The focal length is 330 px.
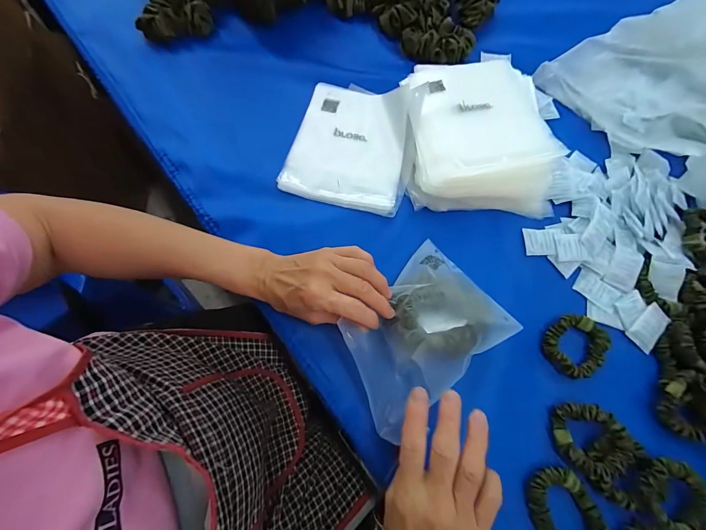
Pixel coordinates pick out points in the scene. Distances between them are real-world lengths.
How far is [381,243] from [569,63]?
1.371 feet

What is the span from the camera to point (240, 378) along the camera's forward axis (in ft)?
1.459

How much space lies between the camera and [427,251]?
14.67 inches

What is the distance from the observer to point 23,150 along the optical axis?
2.376 ft

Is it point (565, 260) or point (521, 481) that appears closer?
point (521, 481)

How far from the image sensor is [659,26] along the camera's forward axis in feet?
1.667

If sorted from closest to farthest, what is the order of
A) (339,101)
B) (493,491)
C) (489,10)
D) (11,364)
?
(11,364)
(493,491)
(339,101)
(489,10)

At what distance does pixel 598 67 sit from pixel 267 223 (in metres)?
0.533

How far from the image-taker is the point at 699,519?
0.976 feet

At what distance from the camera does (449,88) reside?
1.435 ft

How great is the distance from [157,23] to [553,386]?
2.228 ft

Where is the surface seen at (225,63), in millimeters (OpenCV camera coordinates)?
(-182, -288, 477)

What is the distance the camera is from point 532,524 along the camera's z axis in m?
0.300

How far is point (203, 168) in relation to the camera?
0.415 meters

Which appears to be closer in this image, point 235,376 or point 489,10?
point 235,376

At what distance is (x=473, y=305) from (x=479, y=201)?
0.137 meters

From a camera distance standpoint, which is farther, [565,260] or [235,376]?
[235,376]

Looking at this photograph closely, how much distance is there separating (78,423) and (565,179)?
0.533 meters

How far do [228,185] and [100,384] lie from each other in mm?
246

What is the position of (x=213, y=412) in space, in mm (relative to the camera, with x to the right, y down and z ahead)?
(-150, 159, 360)

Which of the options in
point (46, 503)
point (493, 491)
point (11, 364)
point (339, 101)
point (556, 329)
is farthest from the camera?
point (339, 101)

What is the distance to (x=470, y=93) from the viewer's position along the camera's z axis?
434 mm

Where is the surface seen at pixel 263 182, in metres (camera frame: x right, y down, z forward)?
(-0.109, -0.100, 0.406)
